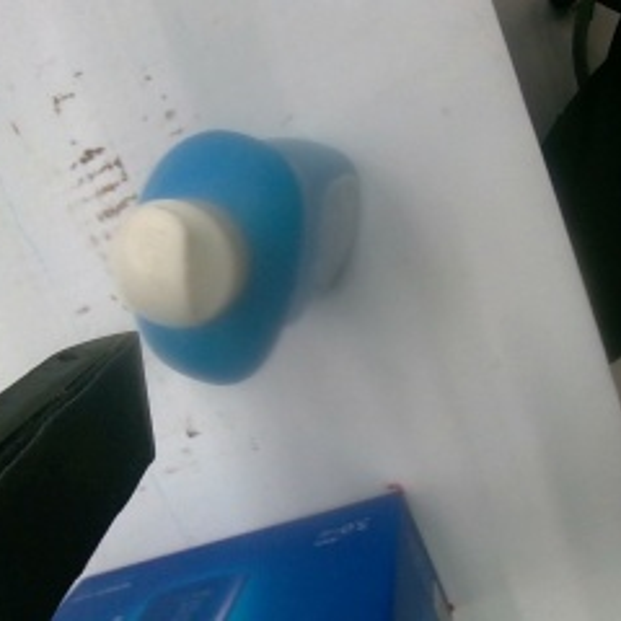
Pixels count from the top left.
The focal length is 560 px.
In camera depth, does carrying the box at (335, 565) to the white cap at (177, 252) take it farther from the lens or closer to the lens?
closer
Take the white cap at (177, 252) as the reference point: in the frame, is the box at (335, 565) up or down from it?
down
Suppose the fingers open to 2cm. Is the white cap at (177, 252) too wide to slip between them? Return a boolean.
True
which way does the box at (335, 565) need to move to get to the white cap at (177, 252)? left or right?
left
